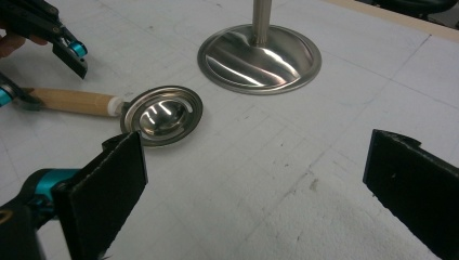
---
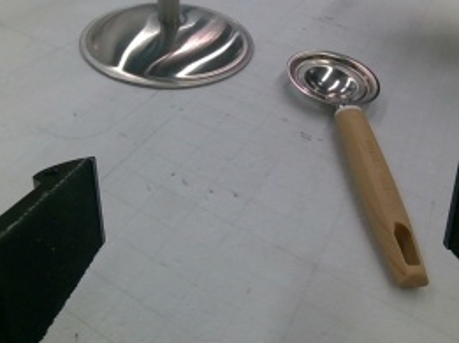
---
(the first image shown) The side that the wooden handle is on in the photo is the left.
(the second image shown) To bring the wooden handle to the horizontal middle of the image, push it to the left.
